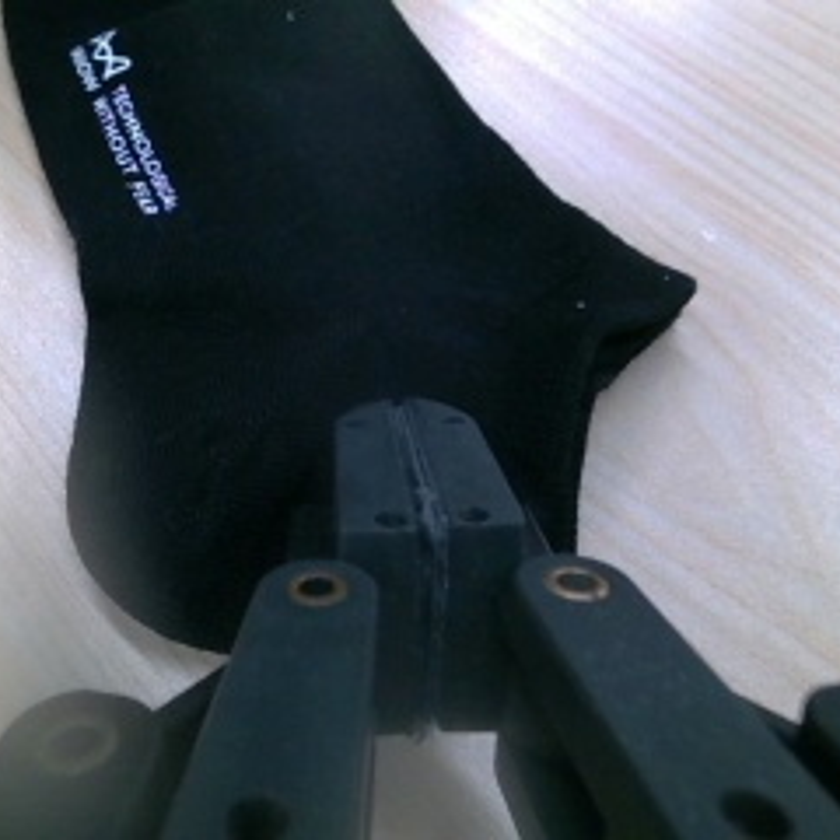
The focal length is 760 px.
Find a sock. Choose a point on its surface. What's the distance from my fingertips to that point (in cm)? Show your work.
Where the fingertips would meet: pixel (391, 463), depth ≈ 11.2 cm
Sock: pixel (341, 260), depth ≈ 12.7 cm
Ahead = object depth − fingertip depth = 12.7 − 11.2 = 1.5 cm
Right of the fingertips ≈ -0.7 cm
Down from the fingertips ≈ -3.3 cm
Total distance = √(ahead² + right² + down²) = √(1.5² + (-0.7)² + (-3.3)²) = 3.7 cm
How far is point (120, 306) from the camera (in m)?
0.12
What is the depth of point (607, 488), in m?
0.11
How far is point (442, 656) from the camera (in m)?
0.07
